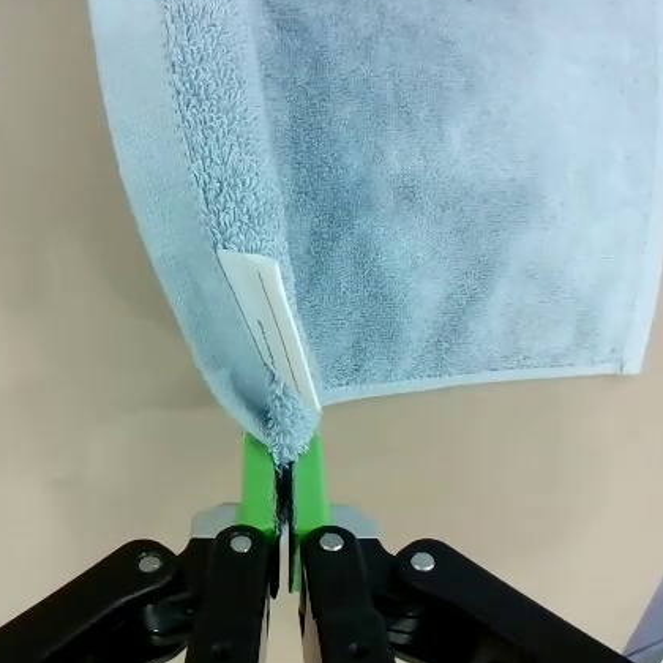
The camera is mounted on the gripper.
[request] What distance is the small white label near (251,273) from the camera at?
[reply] 128 mm.
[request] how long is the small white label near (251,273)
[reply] 37 mm.
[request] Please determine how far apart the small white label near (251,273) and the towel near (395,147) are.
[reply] 129 mm.
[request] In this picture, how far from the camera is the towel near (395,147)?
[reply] 224 mm.
